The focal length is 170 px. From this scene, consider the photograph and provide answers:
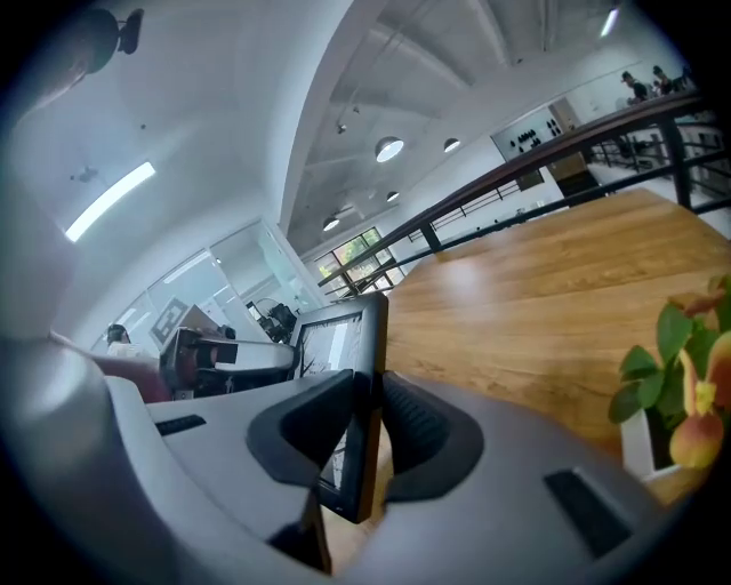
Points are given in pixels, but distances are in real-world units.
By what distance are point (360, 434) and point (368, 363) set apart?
50 millimetres

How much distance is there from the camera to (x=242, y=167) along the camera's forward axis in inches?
83.94

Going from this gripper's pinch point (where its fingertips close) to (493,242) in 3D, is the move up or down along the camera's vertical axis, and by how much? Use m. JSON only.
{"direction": "up", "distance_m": 0.215}

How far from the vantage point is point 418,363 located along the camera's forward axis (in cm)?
29.1

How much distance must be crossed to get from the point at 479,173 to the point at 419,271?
5.69 metres

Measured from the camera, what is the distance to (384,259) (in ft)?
21.48

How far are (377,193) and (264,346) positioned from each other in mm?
6547

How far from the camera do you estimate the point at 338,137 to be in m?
2.85

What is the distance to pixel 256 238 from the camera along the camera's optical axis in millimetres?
2576

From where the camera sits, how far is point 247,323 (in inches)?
79.72

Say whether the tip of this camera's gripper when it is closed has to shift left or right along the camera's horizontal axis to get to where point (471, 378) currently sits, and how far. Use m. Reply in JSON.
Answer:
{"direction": "right", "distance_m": 0.149}

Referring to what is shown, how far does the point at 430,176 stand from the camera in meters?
5.16

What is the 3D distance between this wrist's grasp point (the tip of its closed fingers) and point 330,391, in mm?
27

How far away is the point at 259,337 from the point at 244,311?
0.41m

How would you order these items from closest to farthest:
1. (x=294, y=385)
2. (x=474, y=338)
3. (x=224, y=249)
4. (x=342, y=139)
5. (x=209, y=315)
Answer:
(x=294, y=385) → (x=474, y=338) → (x=209, y=315) → (x=224, y=249) → (x=342, y=139)

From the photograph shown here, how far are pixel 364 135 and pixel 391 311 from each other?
14.562ft

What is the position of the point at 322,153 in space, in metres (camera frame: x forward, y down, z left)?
(3.070, -2.875, 0.974)

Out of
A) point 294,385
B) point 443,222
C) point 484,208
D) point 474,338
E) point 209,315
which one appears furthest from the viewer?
point 443,222

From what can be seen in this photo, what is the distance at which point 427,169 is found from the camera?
4.87m

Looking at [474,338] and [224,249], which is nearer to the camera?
[474,338]

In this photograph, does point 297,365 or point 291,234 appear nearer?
point 297,365

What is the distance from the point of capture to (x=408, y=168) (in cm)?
515.7

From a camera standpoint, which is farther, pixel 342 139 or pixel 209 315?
pixel 342 139

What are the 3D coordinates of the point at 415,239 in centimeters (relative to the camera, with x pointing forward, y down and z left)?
(672.0, -197.9, -190.6)

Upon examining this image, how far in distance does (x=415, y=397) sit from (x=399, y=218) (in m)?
7.50

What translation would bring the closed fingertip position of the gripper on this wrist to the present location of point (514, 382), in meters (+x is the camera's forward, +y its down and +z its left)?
(0.049, 0.061, -0.184)

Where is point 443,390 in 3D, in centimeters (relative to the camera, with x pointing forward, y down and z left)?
(7.7, 5.3, -3.9)
